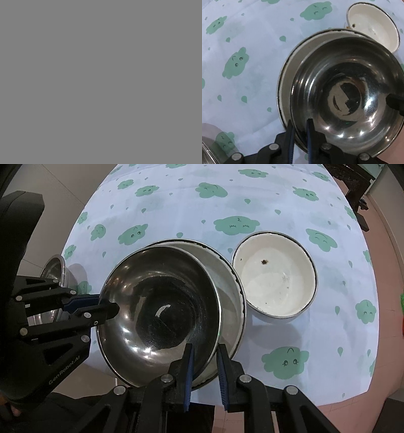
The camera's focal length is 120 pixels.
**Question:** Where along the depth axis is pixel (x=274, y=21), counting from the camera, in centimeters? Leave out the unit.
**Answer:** 21.3

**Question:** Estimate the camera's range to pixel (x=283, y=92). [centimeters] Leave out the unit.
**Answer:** 12.1

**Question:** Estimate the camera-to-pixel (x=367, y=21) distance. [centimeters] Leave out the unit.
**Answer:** 21.0

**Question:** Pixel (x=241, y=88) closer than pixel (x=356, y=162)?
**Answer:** No

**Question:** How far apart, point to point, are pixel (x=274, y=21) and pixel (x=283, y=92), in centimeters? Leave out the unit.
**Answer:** 16.2

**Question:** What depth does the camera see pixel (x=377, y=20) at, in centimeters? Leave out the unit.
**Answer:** 19.0

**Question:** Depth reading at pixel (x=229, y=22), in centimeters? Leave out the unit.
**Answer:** 21.6

